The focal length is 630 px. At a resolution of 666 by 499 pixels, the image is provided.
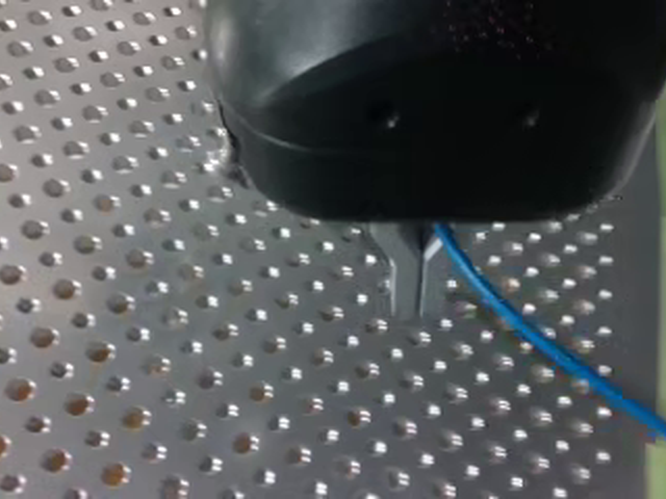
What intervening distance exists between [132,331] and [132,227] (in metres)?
0.044

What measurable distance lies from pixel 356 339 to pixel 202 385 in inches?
2.56

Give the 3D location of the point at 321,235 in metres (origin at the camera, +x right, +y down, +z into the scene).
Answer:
(-0.005, -0.006, 0.283)

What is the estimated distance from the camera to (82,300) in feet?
0.809

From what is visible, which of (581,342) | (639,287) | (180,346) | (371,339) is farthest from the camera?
(639,287)

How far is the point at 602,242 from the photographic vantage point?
32.0 cm

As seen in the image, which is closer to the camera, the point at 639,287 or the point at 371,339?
the point at 371,339

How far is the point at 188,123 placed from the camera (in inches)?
11.48

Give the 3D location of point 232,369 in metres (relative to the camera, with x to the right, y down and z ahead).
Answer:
(-0.039, 0.047, 0.249)

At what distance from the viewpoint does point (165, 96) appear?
29.7 cm

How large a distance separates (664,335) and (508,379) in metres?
0.093

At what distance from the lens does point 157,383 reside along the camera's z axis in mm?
240

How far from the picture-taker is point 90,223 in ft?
0.854

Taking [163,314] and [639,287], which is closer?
[163,314]

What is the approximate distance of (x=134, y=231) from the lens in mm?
263

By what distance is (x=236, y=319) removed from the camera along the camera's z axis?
0.258m

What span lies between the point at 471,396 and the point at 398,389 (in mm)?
33

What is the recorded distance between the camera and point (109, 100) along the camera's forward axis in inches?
11.31

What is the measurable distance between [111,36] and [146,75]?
2.6cm

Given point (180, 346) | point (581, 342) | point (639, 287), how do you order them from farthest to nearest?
point (639, 287) → point (581, 342) → point (180, 346)

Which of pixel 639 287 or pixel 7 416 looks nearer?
pixel 7 416

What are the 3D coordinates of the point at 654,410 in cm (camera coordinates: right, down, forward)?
(14.9, 7.5, 28.5)

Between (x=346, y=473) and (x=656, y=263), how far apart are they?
200 mm
